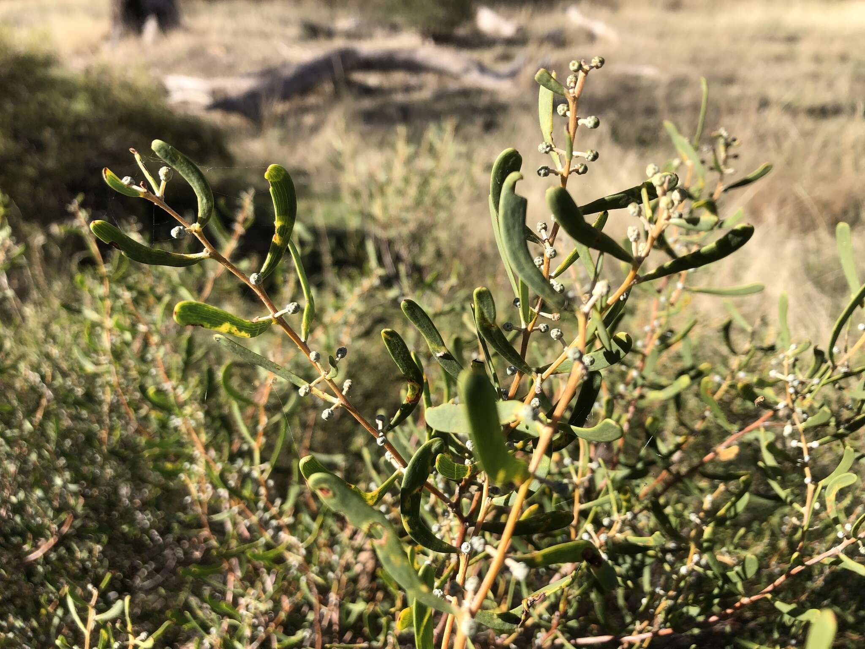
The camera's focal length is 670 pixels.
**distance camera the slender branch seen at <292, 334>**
17.2 centimetres

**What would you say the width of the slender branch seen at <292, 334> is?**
0.2 centimetres

